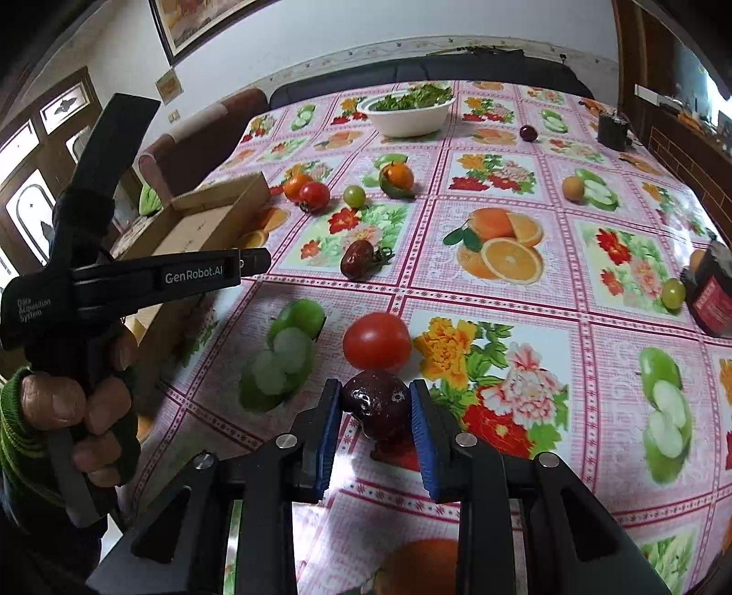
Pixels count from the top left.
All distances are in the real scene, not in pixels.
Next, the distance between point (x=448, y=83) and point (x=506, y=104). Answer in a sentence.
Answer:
They're about 12.8cm apart.
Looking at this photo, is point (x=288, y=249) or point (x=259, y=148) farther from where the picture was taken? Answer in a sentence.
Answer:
Point (x=259, y=148), it's more distant.
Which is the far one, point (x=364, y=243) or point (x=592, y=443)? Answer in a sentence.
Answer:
Point (x=364, y=243) is deeper.
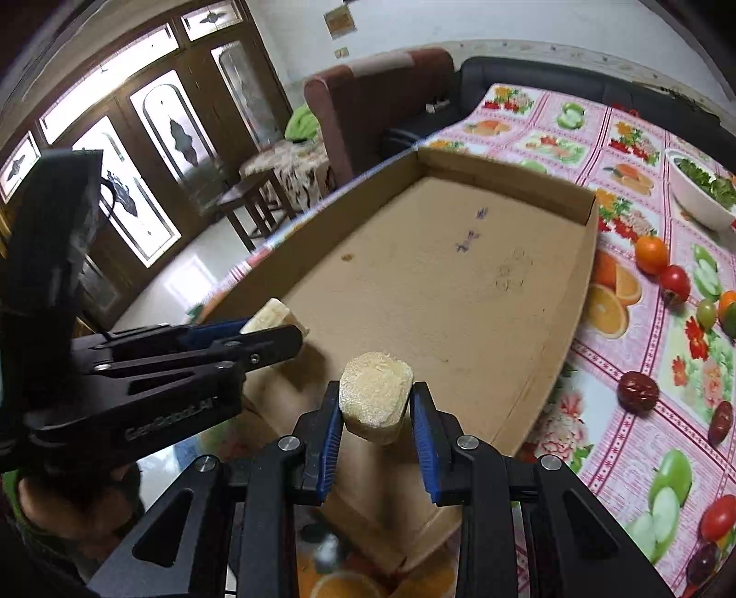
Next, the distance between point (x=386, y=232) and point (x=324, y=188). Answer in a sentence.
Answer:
They're about 140.8cm apart.
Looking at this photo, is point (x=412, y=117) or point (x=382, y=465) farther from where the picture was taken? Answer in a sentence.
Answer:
Point (x=412, y=117), it's more distant.
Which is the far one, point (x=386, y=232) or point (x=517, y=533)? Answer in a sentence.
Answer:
Point (x=386, y=232) is deeper.
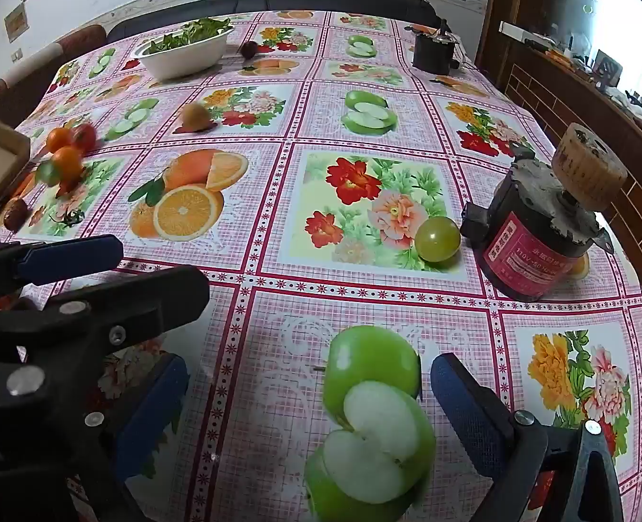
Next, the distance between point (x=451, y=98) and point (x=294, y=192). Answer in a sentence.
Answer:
They're about 23.1cm apart.
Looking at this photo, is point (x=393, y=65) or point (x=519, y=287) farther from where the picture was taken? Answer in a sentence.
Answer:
Point (x=393, y=65), it's more distant.
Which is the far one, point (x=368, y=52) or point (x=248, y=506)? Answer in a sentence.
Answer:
Point (x=368, y=52) is deeper.
